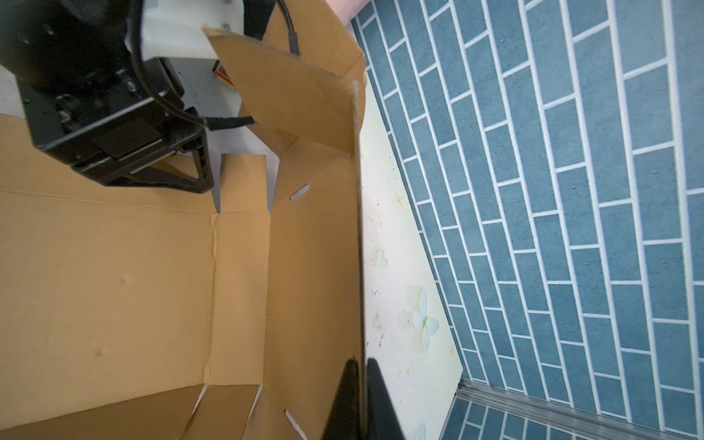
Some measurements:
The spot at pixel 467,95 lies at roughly 421 mm from the camera.
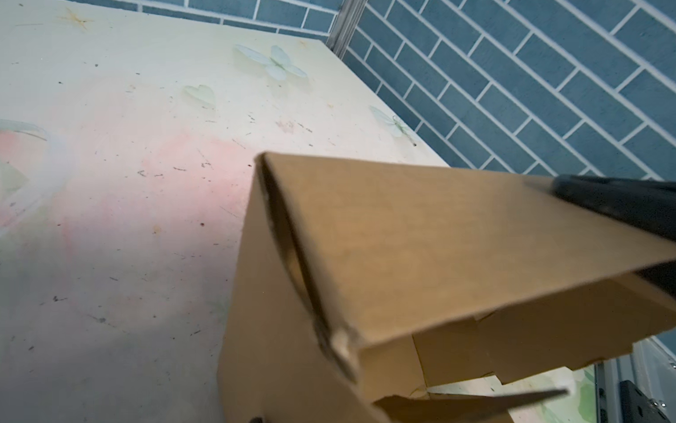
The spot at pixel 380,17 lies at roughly 697 mm from the camera.
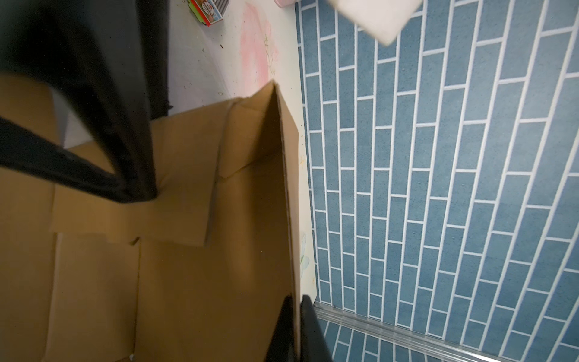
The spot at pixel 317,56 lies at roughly 483 mm from the camera.
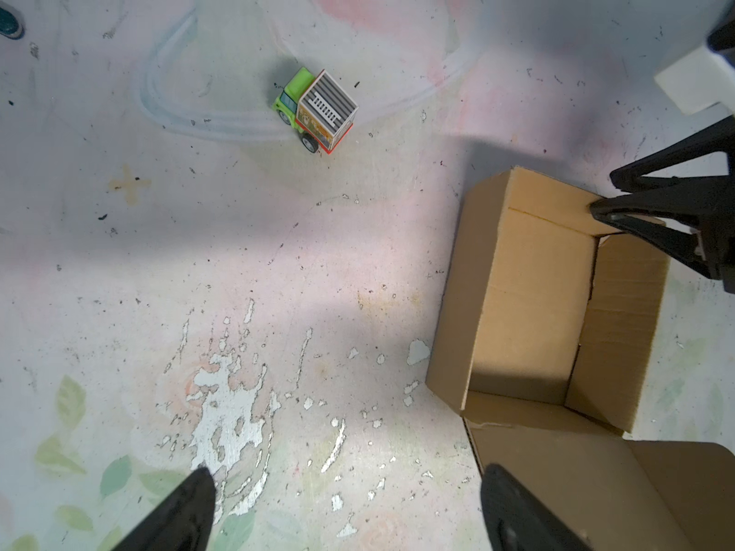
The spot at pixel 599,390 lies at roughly 270 mm from the camera.
